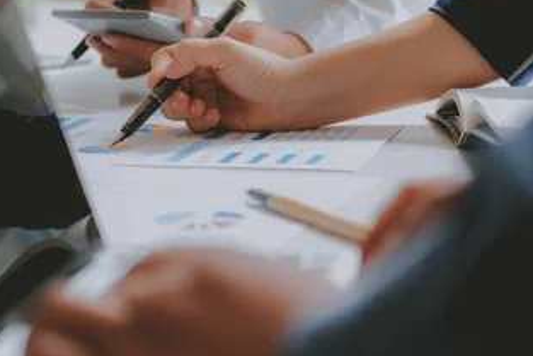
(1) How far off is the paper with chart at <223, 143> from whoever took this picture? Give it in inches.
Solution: Depth: 45.4 in.
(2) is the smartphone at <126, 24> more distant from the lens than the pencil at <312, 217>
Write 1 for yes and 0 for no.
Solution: 1
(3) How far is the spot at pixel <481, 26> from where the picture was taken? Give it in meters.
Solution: Close to 1.164 m.
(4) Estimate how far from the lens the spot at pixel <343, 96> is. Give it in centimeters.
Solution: Close to 119.3 cm.
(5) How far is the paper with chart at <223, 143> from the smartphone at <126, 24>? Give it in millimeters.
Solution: It comes to 235 mm.
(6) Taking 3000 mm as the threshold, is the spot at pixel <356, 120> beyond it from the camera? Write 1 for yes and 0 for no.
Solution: 0
